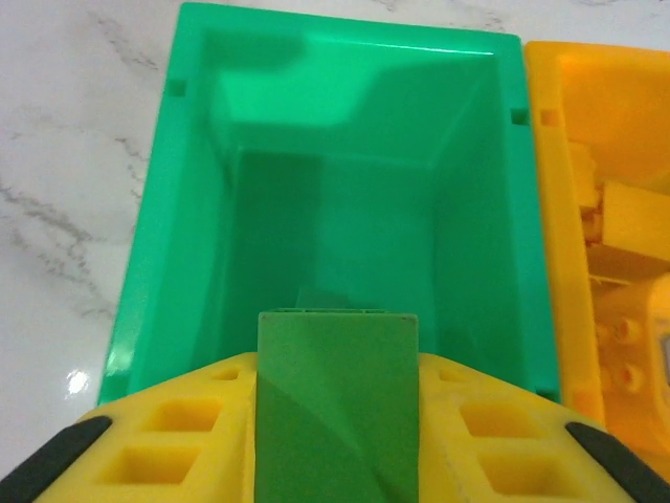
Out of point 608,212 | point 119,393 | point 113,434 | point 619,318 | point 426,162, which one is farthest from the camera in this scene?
point 426,162

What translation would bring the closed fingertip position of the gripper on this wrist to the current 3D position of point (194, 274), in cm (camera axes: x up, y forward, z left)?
(2.1, 4.6, 4.9)

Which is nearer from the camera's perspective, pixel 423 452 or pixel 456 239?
pixel 423 452

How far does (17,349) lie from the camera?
0.175 meters

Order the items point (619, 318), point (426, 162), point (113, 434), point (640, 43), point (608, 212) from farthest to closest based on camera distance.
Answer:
point (640, 43) > point (426, 162) > point (608, 212) > point (619, 318) > point (113, 434)

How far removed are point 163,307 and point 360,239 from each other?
0.107 meters

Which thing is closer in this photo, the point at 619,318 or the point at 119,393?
the point at 119,393

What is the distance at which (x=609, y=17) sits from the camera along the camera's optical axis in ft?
0.845

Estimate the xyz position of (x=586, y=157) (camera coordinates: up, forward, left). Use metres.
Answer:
(0.041, 0.183, -0.114)

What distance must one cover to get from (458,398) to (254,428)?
3.9 cm

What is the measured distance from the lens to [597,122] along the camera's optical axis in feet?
0.561

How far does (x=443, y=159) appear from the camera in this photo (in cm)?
19.6

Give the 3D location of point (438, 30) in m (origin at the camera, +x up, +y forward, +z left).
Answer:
(0.076, 0.142, -0.036)

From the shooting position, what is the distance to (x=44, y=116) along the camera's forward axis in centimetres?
20.8

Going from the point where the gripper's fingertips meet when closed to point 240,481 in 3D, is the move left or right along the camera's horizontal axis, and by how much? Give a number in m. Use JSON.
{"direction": "left", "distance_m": 0.017}

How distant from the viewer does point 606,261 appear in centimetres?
18.1

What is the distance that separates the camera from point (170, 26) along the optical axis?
0.230 m

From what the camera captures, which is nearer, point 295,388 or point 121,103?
point 295,388

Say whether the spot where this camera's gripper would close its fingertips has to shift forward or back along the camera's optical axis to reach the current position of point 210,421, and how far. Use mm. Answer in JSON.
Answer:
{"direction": "back", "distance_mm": 25}

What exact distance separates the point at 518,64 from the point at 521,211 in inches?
2.19

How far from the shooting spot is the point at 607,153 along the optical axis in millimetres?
190

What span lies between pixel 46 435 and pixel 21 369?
0.099 ft

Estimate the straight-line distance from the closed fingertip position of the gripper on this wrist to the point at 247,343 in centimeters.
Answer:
9.5

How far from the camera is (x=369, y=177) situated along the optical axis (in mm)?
209

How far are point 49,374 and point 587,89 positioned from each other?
246 millimetres

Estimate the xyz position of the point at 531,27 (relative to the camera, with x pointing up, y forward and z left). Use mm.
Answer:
(137, 250, -122)

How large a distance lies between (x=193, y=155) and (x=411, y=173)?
118mm
